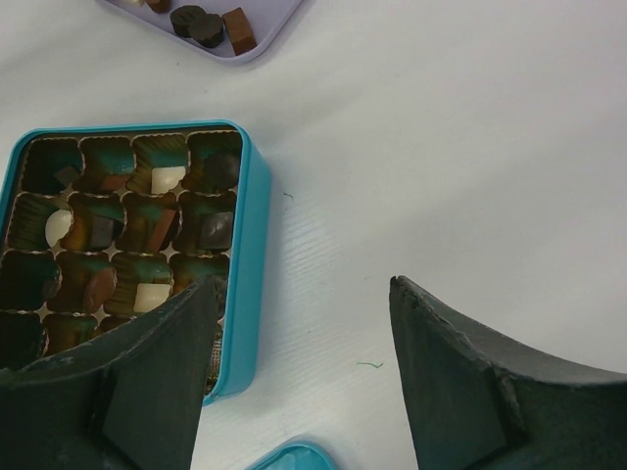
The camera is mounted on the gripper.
lateral gap from the fingertips to the teal box seen at [26, 264] (mm; positive means right): -199
measured depth of the dark chocolate seen at [206, 26] (mm): 354
side shift to align with the dark chocolate seen at [206, 26] (mm; positive means right): -83
the teal box seen at [26, 264] ahead of fingertips along the gripper's axis (mm): 93
